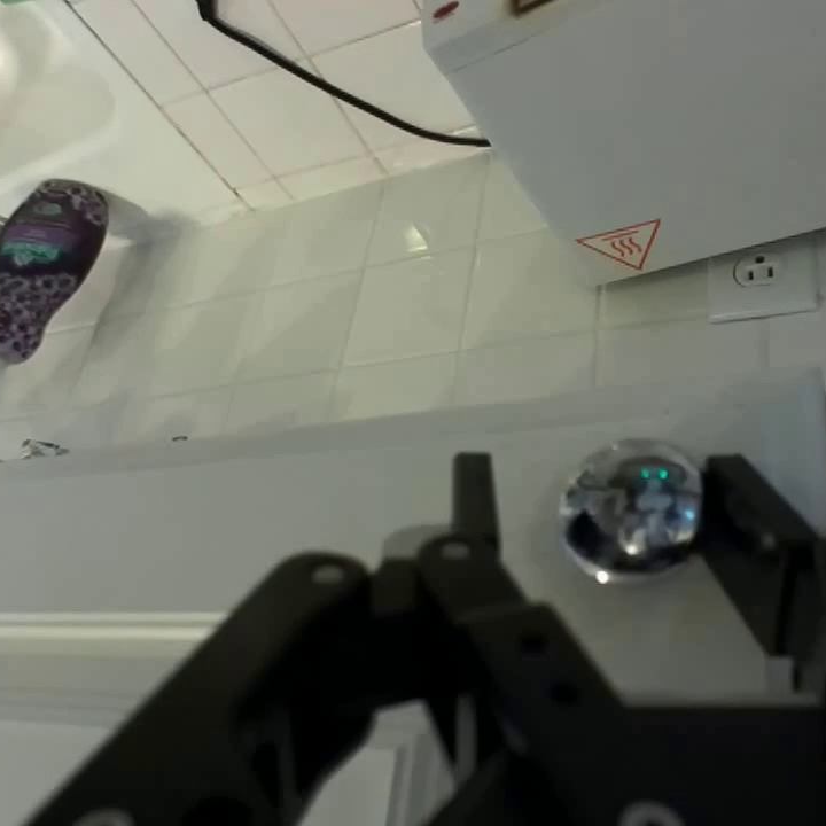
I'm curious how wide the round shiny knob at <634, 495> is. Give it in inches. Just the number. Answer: 1.1
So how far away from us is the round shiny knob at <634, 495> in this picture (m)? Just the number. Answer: 0.175
